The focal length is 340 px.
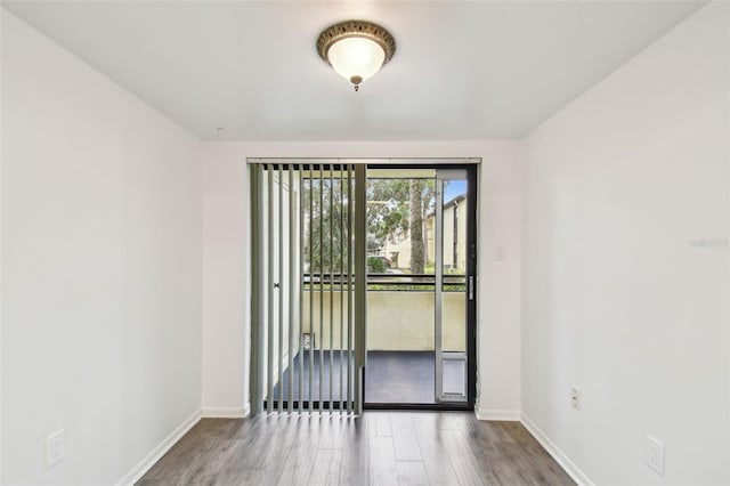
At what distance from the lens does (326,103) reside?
2.13 meters

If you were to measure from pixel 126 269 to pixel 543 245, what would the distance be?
2.72 meters

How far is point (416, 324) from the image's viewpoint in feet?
15.0

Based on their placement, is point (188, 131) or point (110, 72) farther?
point (188, 131)

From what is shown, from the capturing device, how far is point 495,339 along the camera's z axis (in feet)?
9.39

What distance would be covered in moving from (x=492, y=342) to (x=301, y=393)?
1.63 metres

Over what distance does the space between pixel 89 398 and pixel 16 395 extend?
391 millimetres

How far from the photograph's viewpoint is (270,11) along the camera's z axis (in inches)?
51.4

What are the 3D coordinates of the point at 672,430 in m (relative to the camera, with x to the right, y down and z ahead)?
(1.28, 0.78, 1.43)

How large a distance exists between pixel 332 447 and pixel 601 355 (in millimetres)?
1788

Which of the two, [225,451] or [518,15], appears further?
[225,451]

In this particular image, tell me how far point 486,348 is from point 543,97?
193 centimetres

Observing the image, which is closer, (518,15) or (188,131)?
(518,15)

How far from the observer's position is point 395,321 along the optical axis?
15.1ft

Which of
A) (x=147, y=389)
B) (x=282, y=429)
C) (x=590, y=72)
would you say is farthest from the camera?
(x=282, y=429)

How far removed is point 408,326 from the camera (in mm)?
4594

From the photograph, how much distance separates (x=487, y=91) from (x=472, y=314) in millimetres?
1775

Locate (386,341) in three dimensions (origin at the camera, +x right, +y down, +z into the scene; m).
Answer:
(0.28, 1.33, 4.62)

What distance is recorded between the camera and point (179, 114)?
2.32 metres

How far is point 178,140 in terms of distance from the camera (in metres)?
2.52

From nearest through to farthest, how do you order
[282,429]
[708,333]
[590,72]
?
[708,333] → [590,72] → [282,429]

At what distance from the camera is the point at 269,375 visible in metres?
2.83

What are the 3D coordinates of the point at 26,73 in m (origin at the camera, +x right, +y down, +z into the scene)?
(-1.38, -0.69, 1.40)
